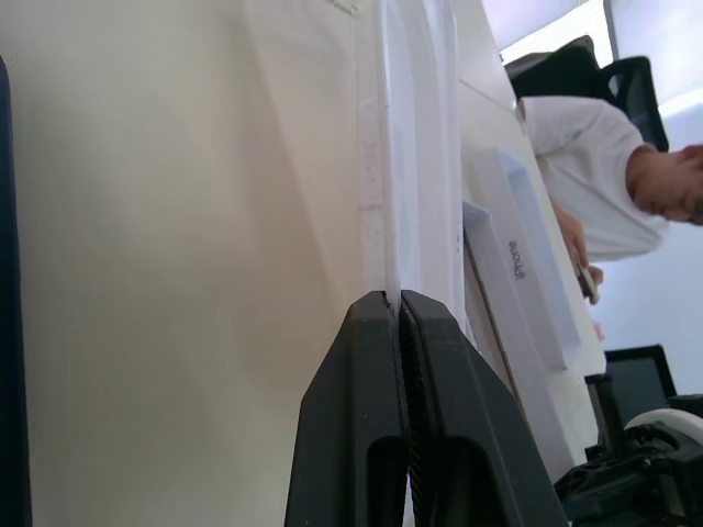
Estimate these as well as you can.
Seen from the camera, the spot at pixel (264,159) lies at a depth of 0.19 m.
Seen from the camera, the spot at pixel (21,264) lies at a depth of 0.11 m.
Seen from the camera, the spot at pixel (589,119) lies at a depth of 0.94 m.
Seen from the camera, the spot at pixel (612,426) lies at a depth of 0.24 m.
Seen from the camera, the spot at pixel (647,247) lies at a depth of 0.96 m.
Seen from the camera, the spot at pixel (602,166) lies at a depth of 0.93 m.
